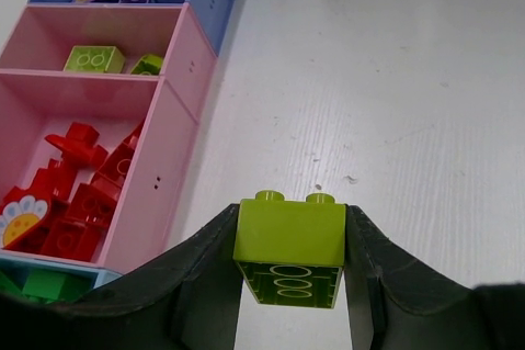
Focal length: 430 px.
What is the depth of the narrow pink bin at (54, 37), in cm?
38.7
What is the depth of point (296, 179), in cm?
36.1
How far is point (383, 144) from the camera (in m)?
0.363
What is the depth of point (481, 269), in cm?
31.1
